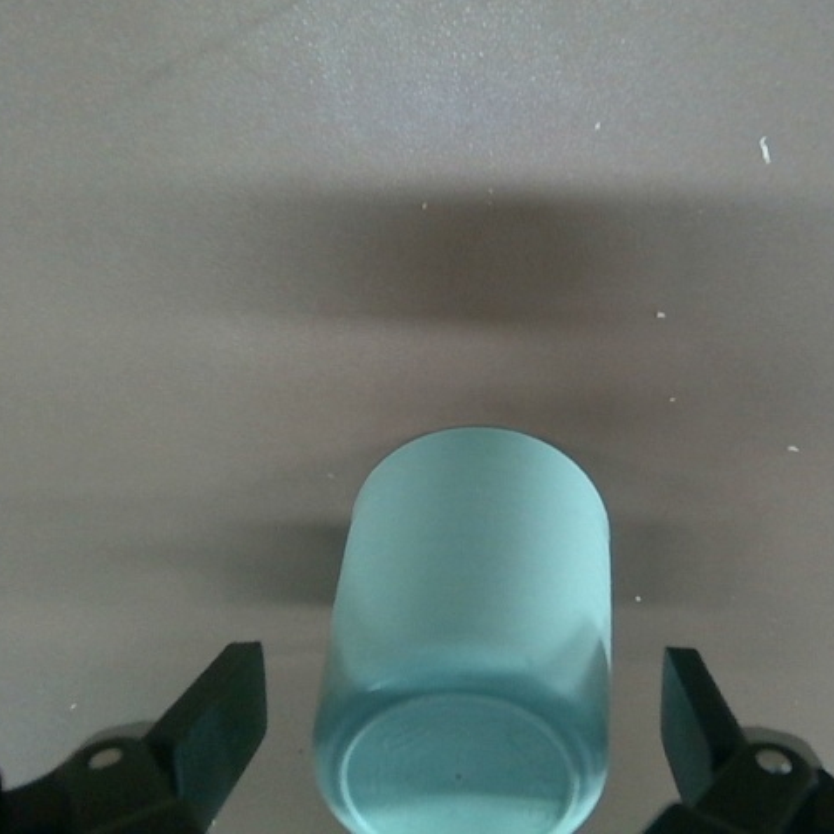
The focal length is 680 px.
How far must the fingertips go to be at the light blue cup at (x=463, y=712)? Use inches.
My estimate: 1.9 inches.
